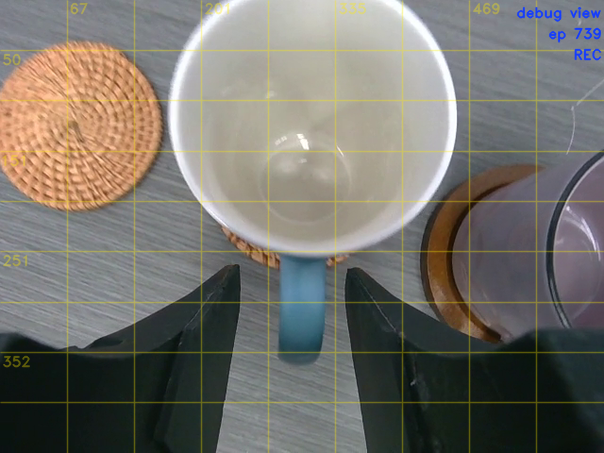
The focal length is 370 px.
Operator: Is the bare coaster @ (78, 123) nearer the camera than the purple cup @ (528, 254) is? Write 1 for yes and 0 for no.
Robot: 0
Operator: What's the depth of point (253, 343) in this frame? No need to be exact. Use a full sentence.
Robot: Point (253, 343) lies at roughly 21 centimetres from the camera.
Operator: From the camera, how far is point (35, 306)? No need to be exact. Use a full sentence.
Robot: Point (35, 306) is at a depth of 21 centimetres.
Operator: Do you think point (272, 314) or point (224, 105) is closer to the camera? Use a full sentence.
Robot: Comparing point (272, 314) and point (224, 105), the smaller distance from the camera belongs to point (224, 105).
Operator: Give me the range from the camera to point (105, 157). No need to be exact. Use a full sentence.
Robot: Point (105, 157) has a depth from the camera of 21 centimetres.
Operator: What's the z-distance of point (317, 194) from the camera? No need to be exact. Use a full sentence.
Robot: The distance between the lens and point (317, 194) is 20 centimetres.
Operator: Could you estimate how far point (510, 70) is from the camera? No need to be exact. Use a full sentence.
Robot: As far as I can tell, point (510, 70) is 22 centimetres from the camera.
